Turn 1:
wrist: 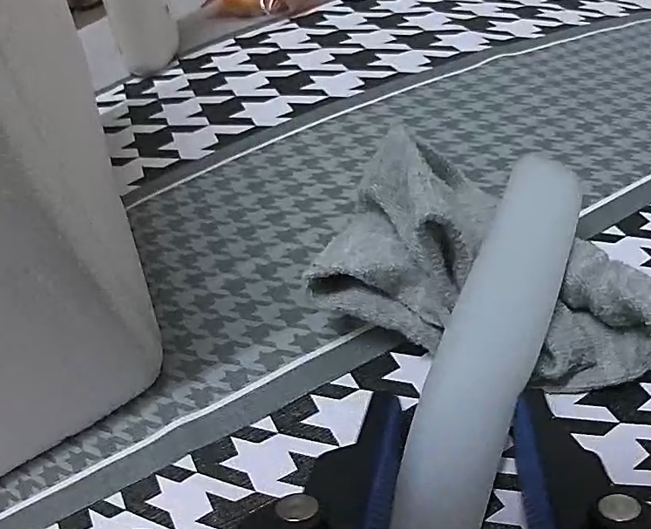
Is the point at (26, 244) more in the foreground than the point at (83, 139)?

yes

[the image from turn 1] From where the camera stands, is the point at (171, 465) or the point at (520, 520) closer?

point at (520, 520)

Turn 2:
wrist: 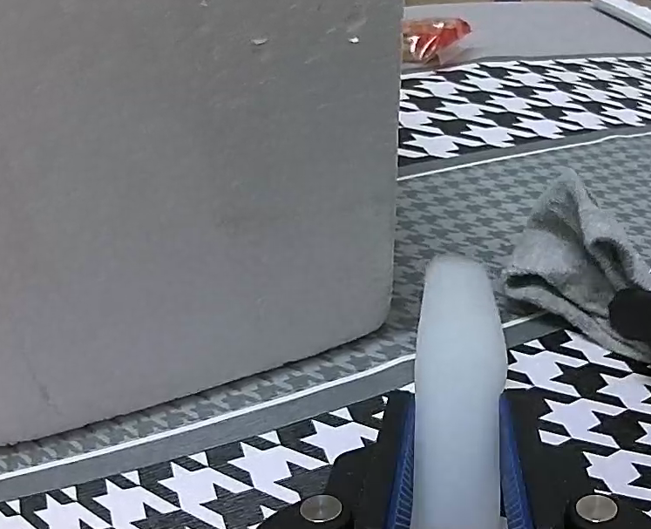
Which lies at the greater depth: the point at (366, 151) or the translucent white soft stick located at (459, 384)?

point at (366, 151)

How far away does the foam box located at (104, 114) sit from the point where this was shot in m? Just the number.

0.107

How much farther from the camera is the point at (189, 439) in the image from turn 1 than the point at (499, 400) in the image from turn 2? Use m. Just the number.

0.023

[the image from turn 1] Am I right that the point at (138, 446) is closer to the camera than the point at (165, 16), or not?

yes

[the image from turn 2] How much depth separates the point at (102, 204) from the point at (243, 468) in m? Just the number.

0.035

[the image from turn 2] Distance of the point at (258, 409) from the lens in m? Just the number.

0.172

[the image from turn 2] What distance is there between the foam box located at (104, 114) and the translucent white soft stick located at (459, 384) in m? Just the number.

0.098

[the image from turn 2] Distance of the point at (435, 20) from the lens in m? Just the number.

0.377

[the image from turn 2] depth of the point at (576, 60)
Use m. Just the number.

0.384

